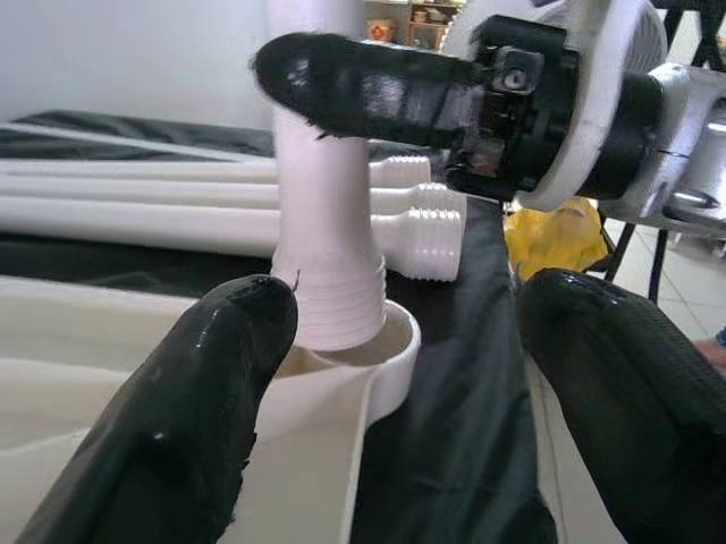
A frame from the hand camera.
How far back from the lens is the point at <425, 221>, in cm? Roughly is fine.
33 centimetres
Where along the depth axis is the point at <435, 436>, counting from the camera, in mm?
226 millimetres
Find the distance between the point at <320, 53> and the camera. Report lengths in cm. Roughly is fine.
13 centimetres
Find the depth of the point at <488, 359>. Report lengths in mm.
274 millimetres
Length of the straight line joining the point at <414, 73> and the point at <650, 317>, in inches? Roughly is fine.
4 inches
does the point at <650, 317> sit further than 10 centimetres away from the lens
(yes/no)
No
